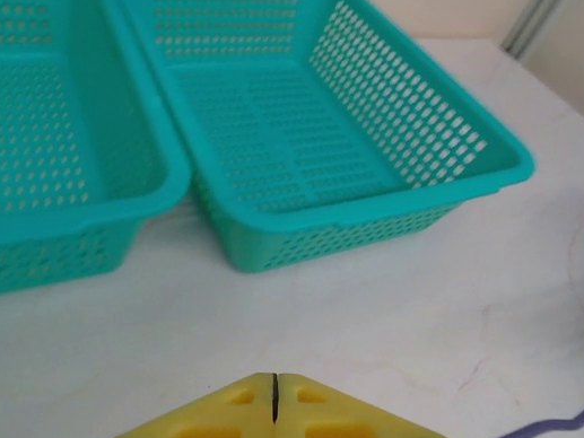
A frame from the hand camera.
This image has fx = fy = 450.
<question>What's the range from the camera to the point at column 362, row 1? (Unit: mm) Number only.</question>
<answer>480</answer>
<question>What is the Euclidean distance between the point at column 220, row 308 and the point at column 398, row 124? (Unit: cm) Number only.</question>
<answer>25.8</answer>
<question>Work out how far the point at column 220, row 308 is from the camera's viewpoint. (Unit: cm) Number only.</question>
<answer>31.3</answer>
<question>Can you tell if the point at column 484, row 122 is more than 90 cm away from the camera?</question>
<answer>no</answer>
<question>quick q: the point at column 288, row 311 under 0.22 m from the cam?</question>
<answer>no</answer>
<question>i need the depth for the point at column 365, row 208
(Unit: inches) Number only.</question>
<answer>10.5</answer>
